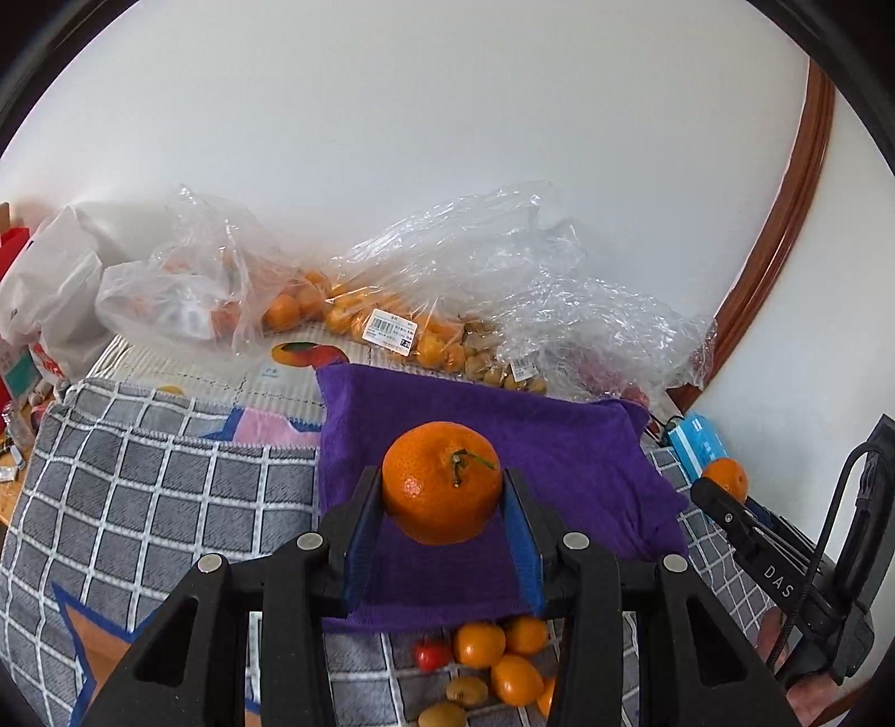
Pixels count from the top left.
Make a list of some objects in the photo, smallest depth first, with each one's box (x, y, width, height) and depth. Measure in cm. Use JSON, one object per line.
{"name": "small orange fruit", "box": [382, 422, 120, 123], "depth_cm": 10.1}
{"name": "red cherry tomato", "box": [413, 639, 40, 33], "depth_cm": 15.7}
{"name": "small orange fruit", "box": [453, 622, 53, 47], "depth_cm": 16.4}
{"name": "small orange fruit", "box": [504, 615, 45, 41], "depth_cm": 17.7}
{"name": "clear plastic bag", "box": [96, 187, 233, 169], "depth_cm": 20.3}
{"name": "small orange fruit", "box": [211, 301, 29, 38], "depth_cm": 27.2}
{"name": "small orange fruit", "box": [263, 295, 39, 37], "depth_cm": 33.5}
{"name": "purple cloth", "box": [317, 365, 370, 266], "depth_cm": 35.0}
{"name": "small orange fruit", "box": [294, 283, 30, 37], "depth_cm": 36.3}
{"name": "small orange fruit", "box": [324, 305, 30, 30], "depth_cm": 36.4}
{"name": "small orange fruit", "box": [350, 310, 21, 32], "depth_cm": 36.4}
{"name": "small orange fruit", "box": [416, 331, 30, 38], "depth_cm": 36.7}
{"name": "small orange fruit", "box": [303, 270, 29, 28], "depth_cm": 37.0}
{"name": "small orange fruit", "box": [443, 342, 23, 31], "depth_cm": 38.3}
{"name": "small orange fruit", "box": [425, 316, 38, 26], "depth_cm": 38.6}
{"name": "clear plastic bag", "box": [326, 182, 387, 223], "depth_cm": 39.3}

